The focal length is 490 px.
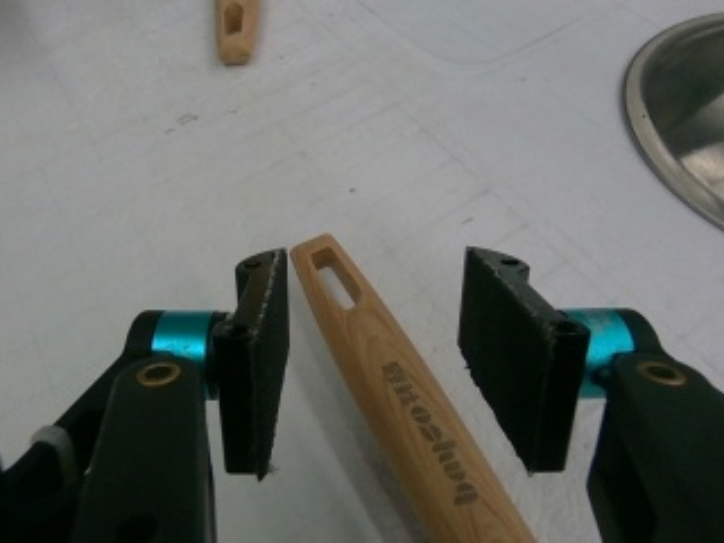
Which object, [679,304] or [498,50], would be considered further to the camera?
[498,50]

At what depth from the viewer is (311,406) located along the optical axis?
14.8cm

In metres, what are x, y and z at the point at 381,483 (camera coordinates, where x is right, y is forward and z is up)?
(0.005, 0.137, -0.059)

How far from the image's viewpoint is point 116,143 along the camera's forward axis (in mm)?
204

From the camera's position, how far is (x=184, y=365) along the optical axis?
68mm

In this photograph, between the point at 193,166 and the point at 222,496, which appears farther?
the point at 193,166

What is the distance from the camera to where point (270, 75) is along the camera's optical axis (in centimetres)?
22.5

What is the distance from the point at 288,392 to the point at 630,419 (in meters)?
0.105

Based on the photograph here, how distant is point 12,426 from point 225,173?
0.375 feet

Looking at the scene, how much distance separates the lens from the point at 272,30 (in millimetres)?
244

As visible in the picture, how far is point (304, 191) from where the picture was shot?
7.49 inches

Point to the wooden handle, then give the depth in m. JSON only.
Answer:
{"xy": [388, 374], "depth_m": 0.135}

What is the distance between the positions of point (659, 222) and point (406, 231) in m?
0.090

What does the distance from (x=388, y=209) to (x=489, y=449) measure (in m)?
0.090

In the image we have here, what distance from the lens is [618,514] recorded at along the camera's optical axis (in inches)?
2.61

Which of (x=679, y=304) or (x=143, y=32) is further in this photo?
(x=143, y=32)

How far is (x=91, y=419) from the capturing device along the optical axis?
64 mm

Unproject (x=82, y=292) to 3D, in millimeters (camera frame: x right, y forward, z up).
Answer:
(-99, 167, -8)
